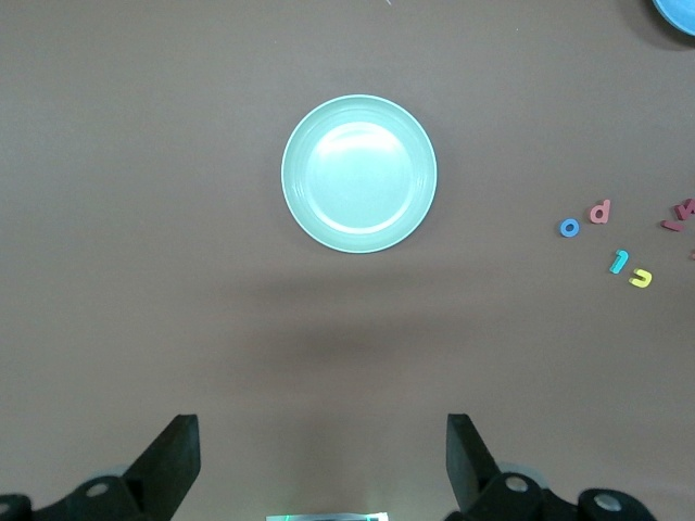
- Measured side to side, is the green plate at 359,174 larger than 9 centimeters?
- yes
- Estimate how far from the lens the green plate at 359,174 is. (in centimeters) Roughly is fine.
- about 55 centimeters
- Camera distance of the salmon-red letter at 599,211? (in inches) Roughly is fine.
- about 22 inches
